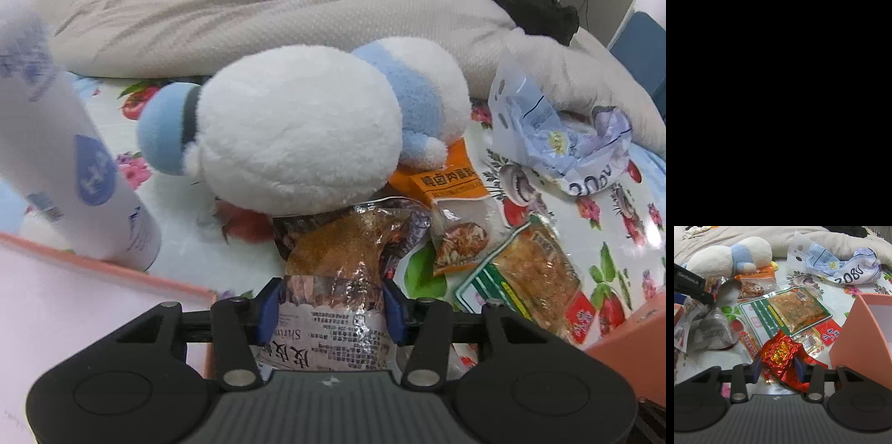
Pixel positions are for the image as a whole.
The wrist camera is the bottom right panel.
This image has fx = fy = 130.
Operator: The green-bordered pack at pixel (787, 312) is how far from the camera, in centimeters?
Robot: roughly 22.5 centimeters
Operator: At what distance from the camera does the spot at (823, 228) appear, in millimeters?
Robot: roughly 410 millimeters
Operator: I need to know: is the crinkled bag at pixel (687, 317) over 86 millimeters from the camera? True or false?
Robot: true
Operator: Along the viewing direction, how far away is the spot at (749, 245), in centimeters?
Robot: roughly 24.7 centimeters
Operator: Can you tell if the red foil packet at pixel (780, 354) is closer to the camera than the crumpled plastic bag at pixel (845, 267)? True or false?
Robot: true
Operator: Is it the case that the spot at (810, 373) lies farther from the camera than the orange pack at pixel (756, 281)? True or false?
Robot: false
